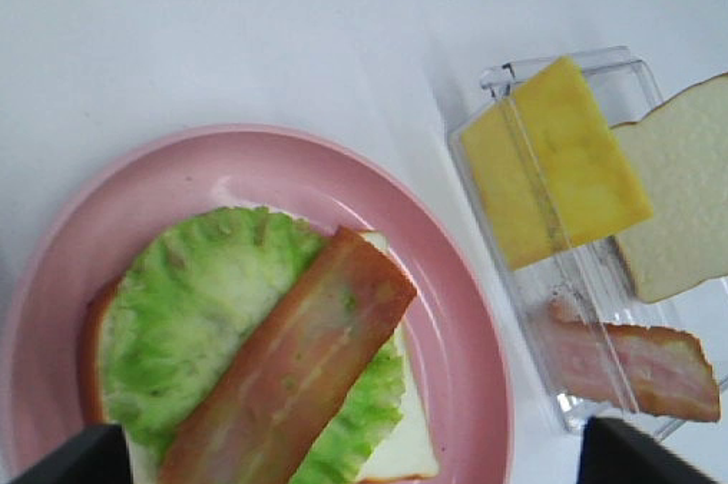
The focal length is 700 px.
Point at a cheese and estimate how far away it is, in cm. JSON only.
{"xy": [589, 181], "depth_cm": 32.1}
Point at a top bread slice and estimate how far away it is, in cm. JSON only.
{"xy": [722, 155], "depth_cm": 38.0}
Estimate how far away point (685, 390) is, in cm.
30.7
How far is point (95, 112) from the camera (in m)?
0.276
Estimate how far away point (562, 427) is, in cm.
38.2
